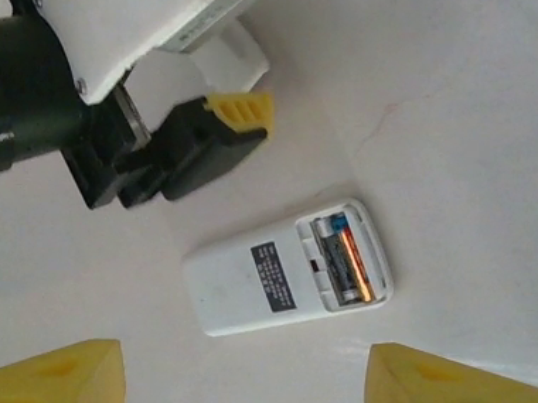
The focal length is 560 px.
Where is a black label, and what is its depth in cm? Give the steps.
Pixel: (266, 260)
Opposite edges: (261, 244), (284, 310)
Apparent size = √((284 − 261)² + (310 − 244)²) = 70 px
Physical size ≈ 3.7 cm
Depth = focal length × physical size ÷ apparent size = 560 × 3.7 ÷ 70 = 29.6 cm
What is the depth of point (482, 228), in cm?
24.0
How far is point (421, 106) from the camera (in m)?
0.25
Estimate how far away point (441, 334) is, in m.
0.26
